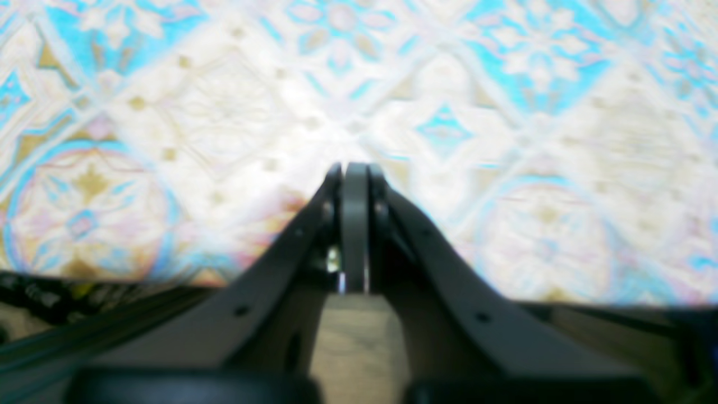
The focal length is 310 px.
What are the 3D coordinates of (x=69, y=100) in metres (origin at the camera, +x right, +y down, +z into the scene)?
(-0.157, -0.055, 0.164)

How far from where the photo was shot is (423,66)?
0.602ft

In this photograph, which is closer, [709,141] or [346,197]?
[346,197]

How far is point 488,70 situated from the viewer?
18.7 cm

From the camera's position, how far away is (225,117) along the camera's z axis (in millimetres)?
170

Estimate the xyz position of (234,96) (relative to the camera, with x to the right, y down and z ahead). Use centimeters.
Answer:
(-7.0, -5.9, 17.2)

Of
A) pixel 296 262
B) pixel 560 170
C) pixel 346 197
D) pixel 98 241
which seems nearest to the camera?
pixel 296 262

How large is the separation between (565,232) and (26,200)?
29.4 centimetres

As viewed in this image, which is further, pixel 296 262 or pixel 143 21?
pixel 143 21

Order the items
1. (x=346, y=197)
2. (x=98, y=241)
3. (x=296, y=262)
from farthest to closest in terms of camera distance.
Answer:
(x=98, y=241) > (x=346, y=197) > (x=296, y=262)

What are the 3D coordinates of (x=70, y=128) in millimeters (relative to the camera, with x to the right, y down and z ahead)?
(-154, -39, 162)

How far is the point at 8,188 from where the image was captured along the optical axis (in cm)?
15.6

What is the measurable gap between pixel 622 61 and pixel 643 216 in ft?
0.33

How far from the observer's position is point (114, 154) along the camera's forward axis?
16.2 centimetres

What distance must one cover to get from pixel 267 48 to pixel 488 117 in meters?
0.14

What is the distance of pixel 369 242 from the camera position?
0.09 metres

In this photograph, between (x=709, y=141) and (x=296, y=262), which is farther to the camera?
(x=709, y=141)

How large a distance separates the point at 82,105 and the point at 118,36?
0.04 meters

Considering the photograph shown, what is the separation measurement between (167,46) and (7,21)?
3.51 inches

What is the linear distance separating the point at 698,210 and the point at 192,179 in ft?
0.98

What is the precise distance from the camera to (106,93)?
0.544 feet

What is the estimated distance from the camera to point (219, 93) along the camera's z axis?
0.17m

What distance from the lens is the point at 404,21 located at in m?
0.19
